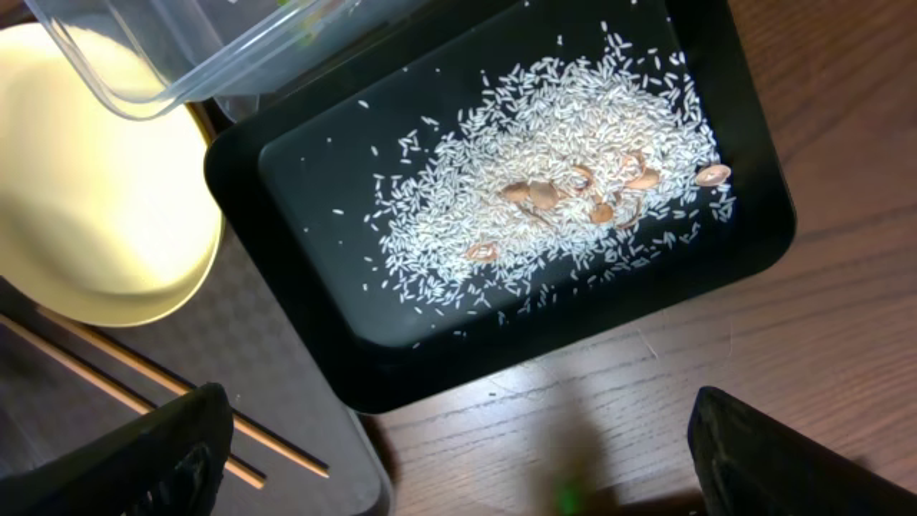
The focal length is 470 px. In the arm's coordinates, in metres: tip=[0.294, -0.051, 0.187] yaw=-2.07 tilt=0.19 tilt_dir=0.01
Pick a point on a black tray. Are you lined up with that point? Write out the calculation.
Black tray: pixel (284, 177)
Going straight down, the gripper lands at: (486, 230)
Gap right in the picture ≈ -0.125 m
Gap up in the picture ≈ 0.030 m
Picture right, in the arm's axes = (cos(yaw), sin(yaw)) = (cos(-2.07), sin(-2.07)) = (-0.479, -0.878)
Picture up, in the arm's axes = (-sin(yaw), cos(yaw)) = (0.878, -0.479)
Move = gap right · picture right + gap up · picture up = -0.125 · (-0.479, -0.878) + 0.030 · (0.878, -0.479) = (0.086, 0.095) m
Goal = tip + move = (0.294, -0.051) + (0.086, 0.095) = (0.380, 0.044) m
Length of the move = √(0.086² + 0.095²) = 0.128 m
Lined up (within 0.02 m)? 0.128 ≥ 0.02, so no
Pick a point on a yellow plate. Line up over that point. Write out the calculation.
Yellow plate: pixel (112, 220)
Going straight down, the gripper lands at: (486, 230)
Gap right in the picture ≈ -0.248 m
Gap up in the picture ≈ 0.000 m
Picture right, in the arm's axes = (cos(yaw), sin(yaw)) = (cos(-2.07), sin(-2.07)) = (-0.479, -0.878)
Picture up, in the arm's axes = (-sin(yaw), cos(yaw)) = (0.878, -0.479)
Move = gap right · picture right + gap up · picture up = -0.248 · (-0.479, -0.878) + 0.000 · (0.878, -0.479) = (0.119, 0.218) m
Goal = tip + move = (0.294, -0.051) + (0.119, 0.218) = (0.413, 0.167) m
Length of the move = √(0.119² + 0.218²) = 0.248 m
Lined up before the move (within 0.02 m)? 0.248 ≥ 0.02, so no
